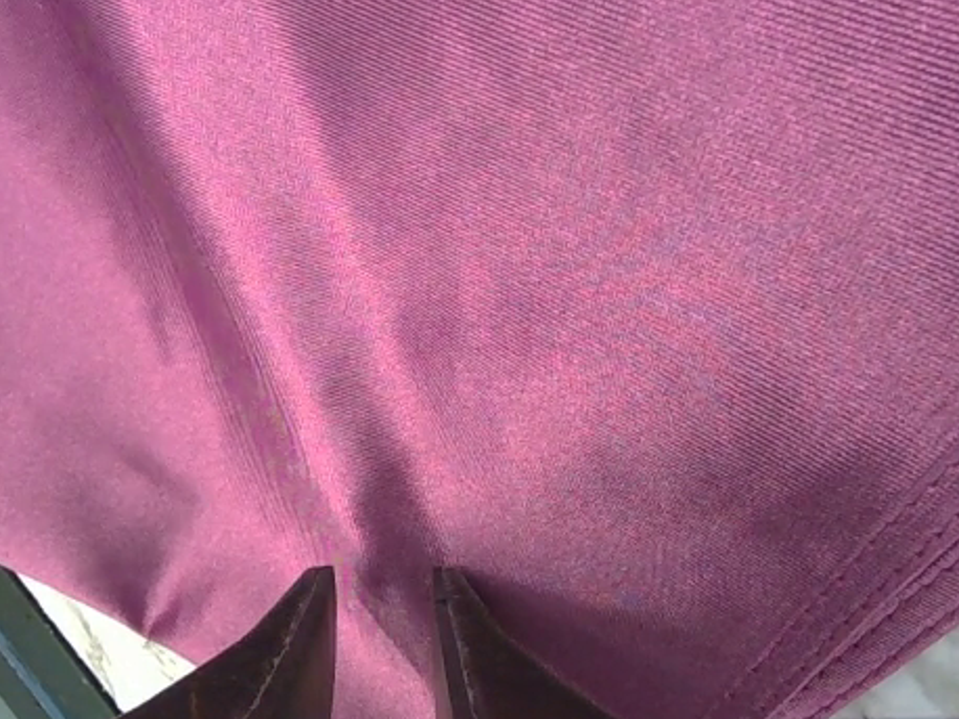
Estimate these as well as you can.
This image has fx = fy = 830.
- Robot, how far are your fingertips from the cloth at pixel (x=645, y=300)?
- 7.3cm
